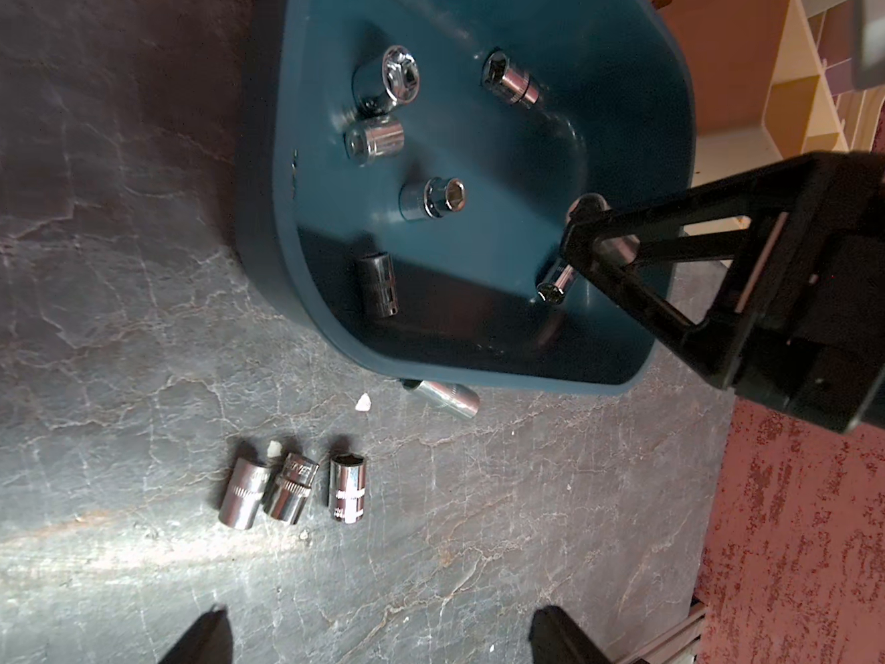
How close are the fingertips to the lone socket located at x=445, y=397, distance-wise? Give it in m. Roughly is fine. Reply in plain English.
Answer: From the end effector fingertips to the lone socket located at x=445, y=397 it is 0.14 metres.
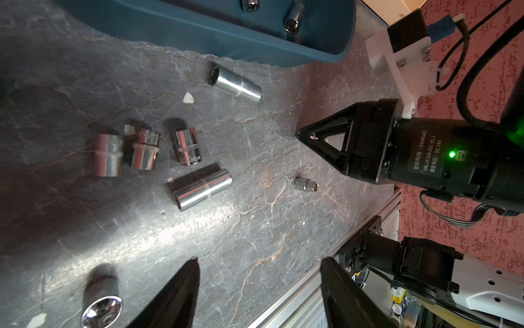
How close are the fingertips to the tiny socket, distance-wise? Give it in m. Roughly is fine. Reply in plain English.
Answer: From the end effector fingertips to the tiny socket it is 0.15 metres.
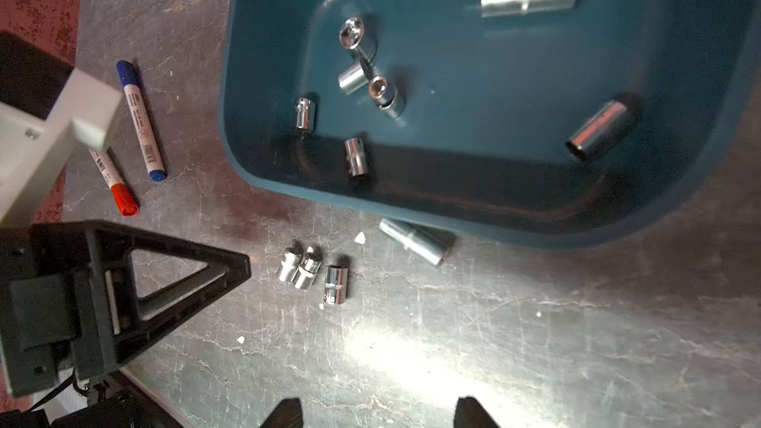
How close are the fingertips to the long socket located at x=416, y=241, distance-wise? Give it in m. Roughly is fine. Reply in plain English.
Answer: From the end effector fingertips to the long socket located at x=416, y=241 it is 0.11 metres.
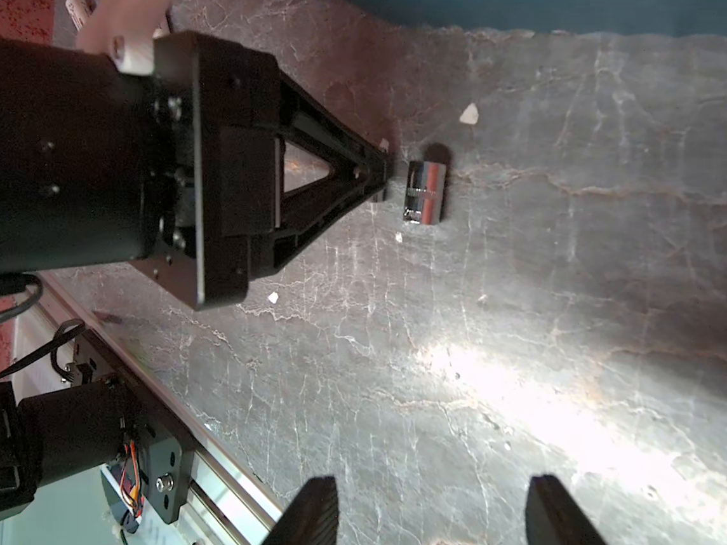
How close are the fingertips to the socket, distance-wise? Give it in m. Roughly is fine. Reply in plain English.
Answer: From the end effector fingertips to the socket it is 0.12 metres.
